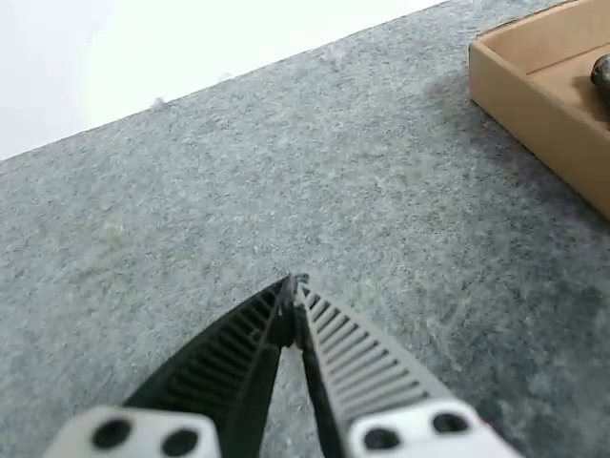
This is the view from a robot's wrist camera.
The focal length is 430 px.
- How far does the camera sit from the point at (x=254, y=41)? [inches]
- Around 14.7 inches.
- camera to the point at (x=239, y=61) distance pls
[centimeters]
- Around 38.3 centimeters.
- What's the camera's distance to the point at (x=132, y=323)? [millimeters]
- Around 235 millimeters.
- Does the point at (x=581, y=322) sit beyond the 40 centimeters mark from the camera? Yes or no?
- No.
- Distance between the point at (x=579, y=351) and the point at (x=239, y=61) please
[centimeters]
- Around 33.4 centimeters.
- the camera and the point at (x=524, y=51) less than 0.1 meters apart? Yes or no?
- No.
